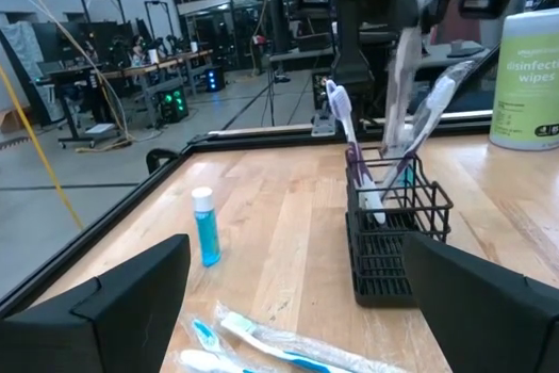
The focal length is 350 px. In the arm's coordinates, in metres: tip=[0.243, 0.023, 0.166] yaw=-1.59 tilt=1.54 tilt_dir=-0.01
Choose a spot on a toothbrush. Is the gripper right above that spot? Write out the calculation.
Toothbrush: at (236, 324)
Where the gripper would land: below the image
Gap right in the image ≈ -0.059 m
Gap up in the image ≈ 0.148 m
Image right, in the arm's axes = (cos(yaw), sin(yaw)) = (cos(-1.59), sin(-1.59)) = (-0.019, -1.000)
Image up, in the arm's axes = (-sin(yaw), cos(yaw)) = (1.000, -0.019)
Move = gap right · image right + gap up · image up = -0.059 · (-0.019, -1.000) + 0.148 · (1.000, -0.019) = (0.149, 0.056) m
New position = tip + move = (0.243, 0.023) + (0.149, 0.056) = (0.392, 0.079) m
Length of the move = √(0.149² + 0.056²) = 0.159 m
Lined up (within 0.02 m)? 0.159 ≥ 0.02, so no
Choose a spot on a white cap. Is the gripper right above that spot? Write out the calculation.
White cap: at (201, 193)
Where the gripper would land: below the image
Gap right in the image ≈ -0.093 m
Gap up in the image ≈ 0.262 m
Image right, in the arm's axes = (cos(yaw), sin(yaw)) = (cos(-1.59), sin(-1.59)) = (-0.019, -1.000)
Image up, in the arm's axes = (-sin(yaw), cos(yaw)) = (1.000, -0.019)
Move = gap right · image right + gap up · image up = -0.093 · (-0.019, -1.000) + 0.262 · (1.000, -0.019) = (0.264, 0.088) m
New position = tip + move = (0.243, 0.023) + (0.264, 0.088) = (0.507, 0.111) m
Length of the move = √(0.264² + 0.088²) = 0.278 m
Lined up (within 0.02 m)? 0.278 ≥ 0.02, so no
